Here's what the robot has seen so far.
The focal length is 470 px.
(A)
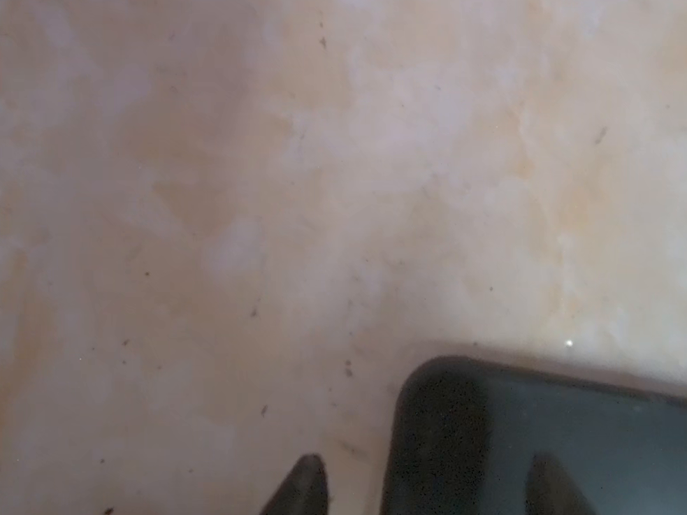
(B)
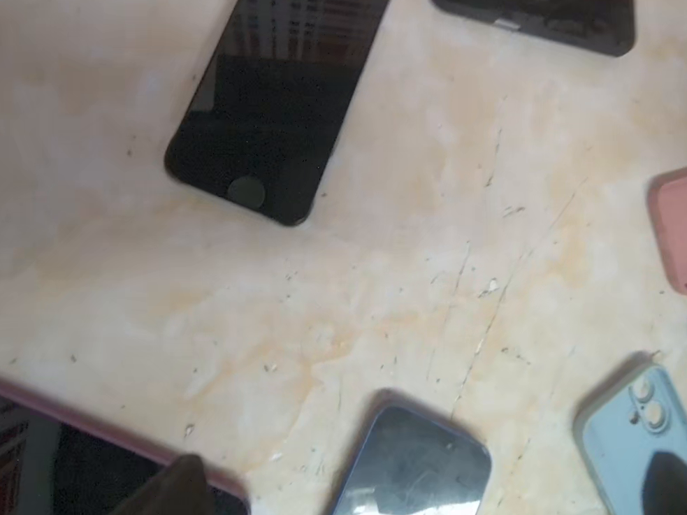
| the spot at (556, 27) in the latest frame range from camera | 10.9 inches |
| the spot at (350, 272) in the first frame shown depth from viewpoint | 4.9 inches |
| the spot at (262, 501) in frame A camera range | 5.0 inches |
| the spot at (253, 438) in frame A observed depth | 5.0 inches |
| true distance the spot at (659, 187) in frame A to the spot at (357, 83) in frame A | 3.3 inches |
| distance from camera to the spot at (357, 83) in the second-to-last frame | 4.9 inches |
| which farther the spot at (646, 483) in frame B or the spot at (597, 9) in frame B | the spot at (597, 9) in frame B |
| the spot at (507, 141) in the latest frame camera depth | 10.8 inches |
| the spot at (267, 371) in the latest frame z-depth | 9.6 inches |
